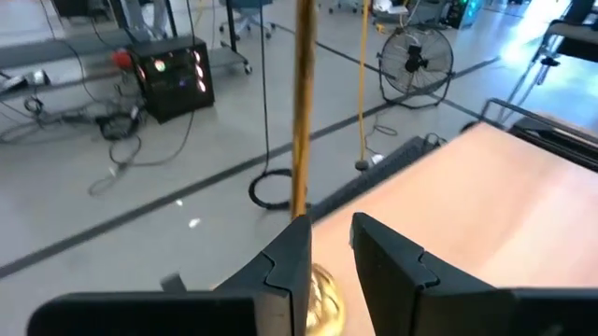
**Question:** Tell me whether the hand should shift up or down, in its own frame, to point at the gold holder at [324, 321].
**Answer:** down

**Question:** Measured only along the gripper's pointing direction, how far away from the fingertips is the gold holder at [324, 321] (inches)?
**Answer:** 2.0 in

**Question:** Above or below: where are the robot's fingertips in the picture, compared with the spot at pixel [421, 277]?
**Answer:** above

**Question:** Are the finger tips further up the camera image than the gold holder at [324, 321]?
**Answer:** yes

